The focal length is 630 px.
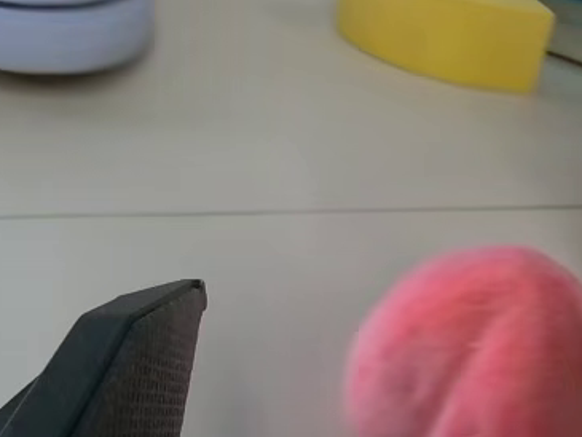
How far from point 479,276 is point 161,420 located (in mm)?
77

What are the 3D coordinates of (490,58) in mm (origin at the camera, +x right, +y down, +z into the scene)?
(115, -92, 357)

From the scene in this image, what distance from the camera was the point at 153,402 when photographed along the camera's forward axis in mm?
81

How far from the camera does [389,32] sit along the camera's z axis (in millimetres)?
377

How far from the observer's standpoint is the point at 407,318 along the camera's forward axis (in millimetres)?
135

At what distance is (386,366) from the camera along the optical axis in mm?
135

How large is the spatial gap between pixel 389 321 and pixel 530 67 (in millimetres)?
271

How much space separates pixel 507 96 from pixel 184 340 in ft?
1.029

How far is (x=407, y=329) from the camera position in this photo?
0.134m

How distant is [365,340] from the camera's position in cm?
14.3

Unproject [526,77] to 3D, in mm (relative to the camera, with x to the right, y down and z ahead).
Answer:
(137, -82, 359)

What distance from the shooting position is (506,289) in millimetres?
128

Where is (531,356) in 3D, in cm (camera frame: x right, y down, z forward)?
(4.8, 2.7, 11.9)

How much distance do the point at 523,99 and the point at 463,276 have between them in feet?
0.850

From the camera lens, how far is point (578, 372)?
0.121 m

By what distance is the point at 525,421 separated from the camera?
0.117 meters
